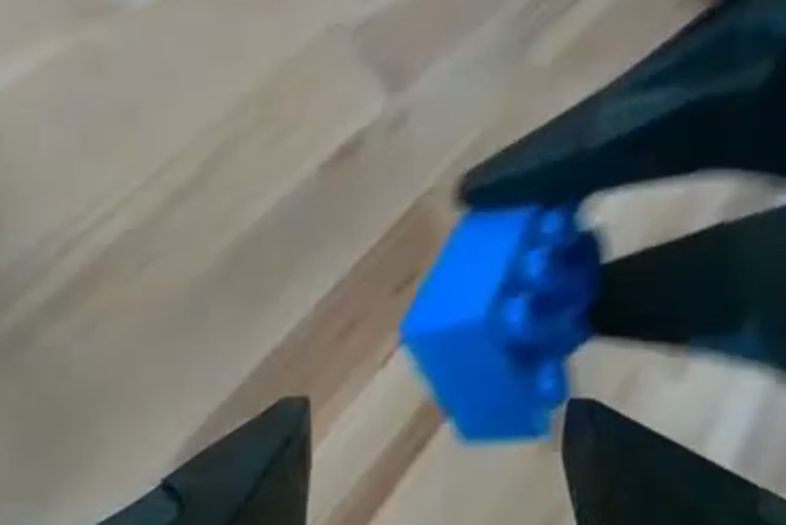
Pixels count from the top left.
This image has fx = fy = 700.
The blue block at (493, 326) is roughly 38 millimeters across.
